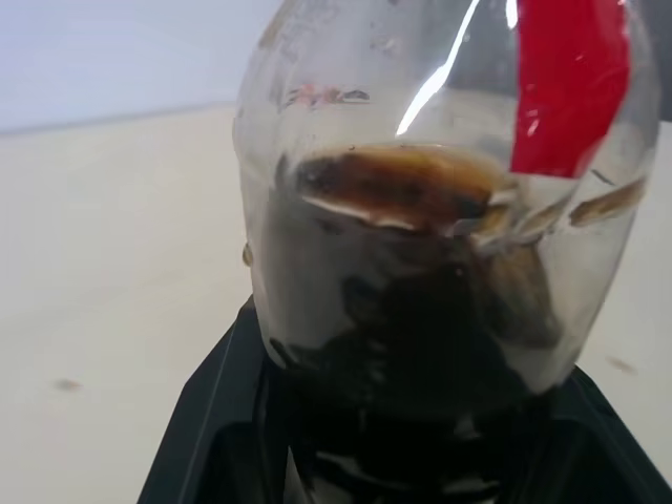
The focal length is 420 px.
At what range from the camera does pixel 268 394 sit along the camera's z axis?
2.61 inches

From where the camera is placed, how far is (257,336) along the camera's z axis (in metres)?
0.071

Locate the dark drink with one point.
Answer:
(419, 345)

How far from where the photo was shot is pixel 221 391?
0.206 feet

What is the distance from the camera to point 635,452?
0.063 metres

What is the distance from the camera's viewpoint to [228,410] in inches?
2.39

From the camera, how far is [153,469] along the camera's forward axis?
57 millimetres

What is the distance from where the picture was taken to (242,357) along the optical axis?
6.8 cm
